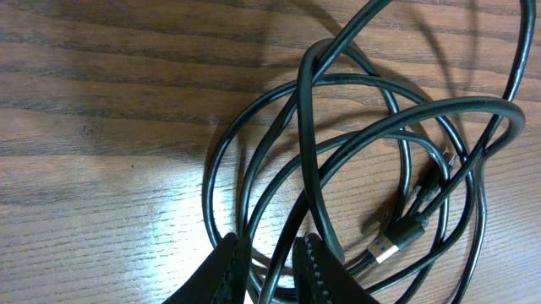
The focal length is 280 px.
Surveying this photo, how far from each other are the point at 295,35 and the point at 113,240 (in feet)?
0.387

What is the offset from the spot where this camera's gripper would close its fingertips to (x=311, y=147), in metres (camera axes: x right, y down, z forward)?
(0.013, -0.035, -0.010)

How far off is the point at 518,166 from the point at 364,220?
12.7 cm

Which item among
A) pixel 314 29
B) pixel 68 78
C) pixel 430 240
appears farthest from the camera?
pixel 430 240

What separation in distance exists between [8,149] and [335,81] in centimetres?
12.9

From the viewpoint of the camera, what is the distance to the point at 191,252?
0.131 metres

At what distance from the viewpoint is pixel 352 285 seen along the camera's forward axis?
0.200ft

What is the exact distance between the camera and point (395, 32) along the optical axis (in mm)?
132

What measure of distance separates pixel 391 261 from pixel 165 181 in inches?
5.86

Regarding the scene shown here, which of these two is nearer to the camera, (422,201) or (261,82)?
(261,82)

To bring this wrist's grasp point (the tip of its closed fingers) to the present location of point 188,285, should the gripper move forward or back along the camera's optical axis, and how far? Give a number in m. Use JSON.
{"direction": "back", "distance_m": 0.034}

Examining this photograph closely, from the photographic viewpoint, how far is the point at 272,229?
0.141 m

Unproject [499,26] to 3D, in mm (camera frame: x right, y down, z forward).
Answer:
(125, -70, 150)

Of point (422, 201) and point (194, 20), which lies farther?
point (422, 201)

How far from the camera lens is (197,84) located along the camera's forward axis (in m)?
0.111

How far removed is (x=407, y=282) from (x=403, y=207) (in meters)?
0.066

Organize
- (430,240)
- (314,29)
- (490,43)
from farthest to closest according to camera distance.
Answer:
(430,240)
(490,43)
(314,29)

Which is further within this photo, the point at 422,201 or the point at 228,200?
the point at 422,201

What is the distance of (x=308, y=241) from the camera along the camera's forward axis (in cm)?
8.6

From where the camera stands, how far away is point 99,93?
0.101 m

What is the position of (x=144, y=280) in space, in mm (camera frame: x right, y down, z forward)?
(-60, 60, 128)

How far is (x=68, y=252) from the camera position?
11.3cm

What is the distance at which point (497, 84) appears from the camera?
162 mm

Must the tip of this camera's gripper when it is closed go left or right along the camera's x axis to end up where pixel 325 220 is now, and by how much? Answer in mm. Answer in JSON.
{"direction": "right", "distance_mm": 17}

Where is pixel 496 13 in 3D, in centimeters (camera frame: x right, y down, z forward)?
(12.1, -7.6, 14.7)

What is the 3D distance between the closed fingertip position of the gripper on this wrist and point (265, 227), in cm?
4.5

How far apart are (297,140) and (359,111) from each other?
1.39 inches
